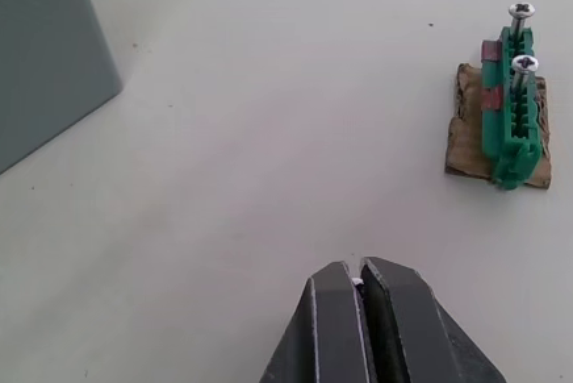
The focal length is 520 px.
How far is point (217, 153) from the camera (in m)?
0.148
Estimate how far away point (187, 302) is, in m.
0.124
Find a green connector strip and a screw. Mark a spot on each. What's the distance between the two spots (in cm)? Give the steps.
Green connector strip: pixel (513, 148), depth: about 12.6 cm
Screw: pixel (521, 12), depth: about 13.6 cm
Difference across the image: about 3.9 cm
Depth difference = 13.6 - 12.6 = 1.0 cm
Straight-line distance = sqrt(difference across the image^2 + depth difference^2) = sqrt(3.9^2 + 1.0^2) = 4.0 cm
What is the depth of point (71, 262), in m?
0.132
